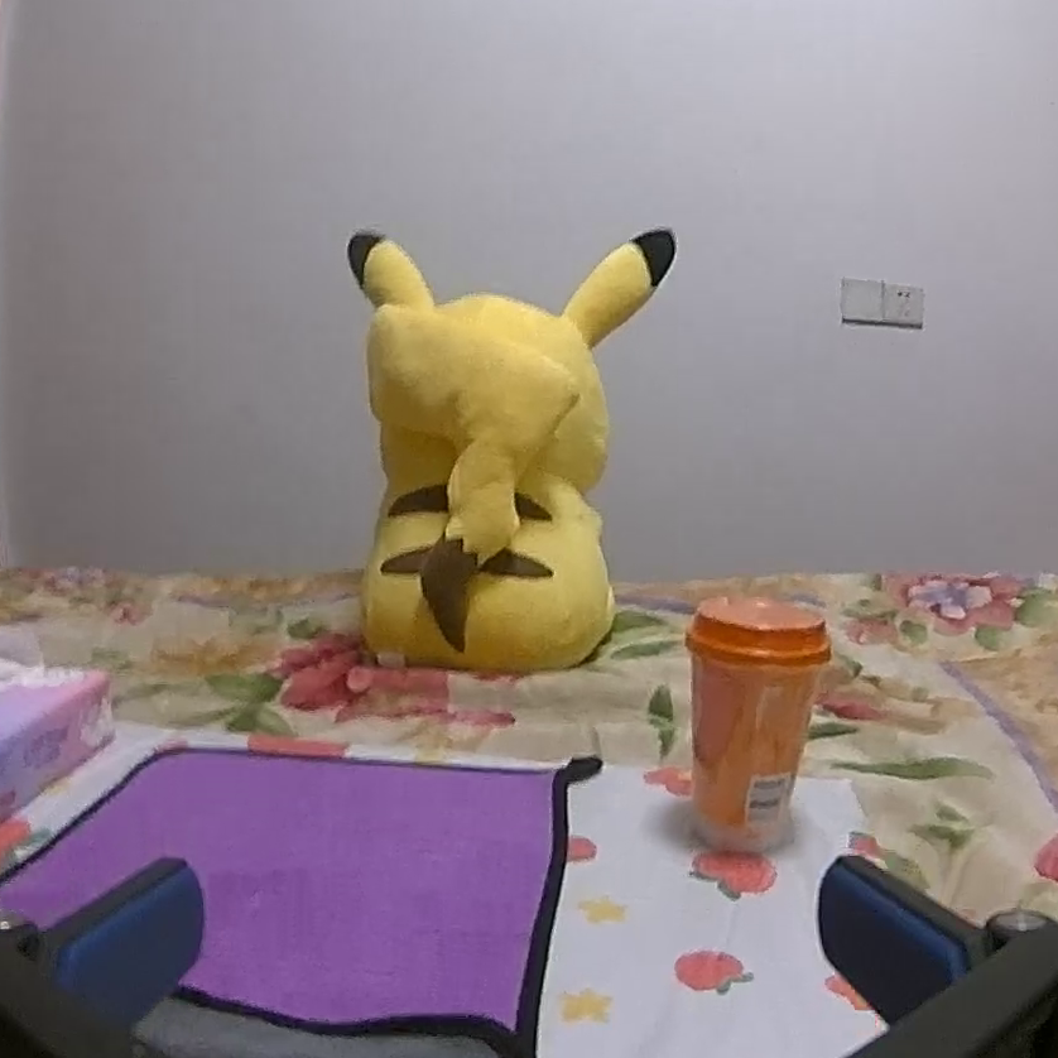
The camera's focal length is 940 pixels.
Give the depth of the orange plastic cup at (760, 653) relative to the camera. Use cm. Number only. 47.5
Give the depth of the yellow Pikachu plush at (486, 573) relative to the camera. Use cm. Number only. 82.2
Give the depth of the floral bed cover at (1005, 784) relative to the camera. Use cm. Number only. 61.4
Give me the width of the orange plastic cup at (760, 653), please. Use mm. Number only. 64
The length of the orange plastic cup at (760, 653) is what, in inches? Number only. 5.6
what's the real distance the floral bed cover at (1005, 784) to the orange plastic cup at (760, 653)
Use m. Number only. 0.287
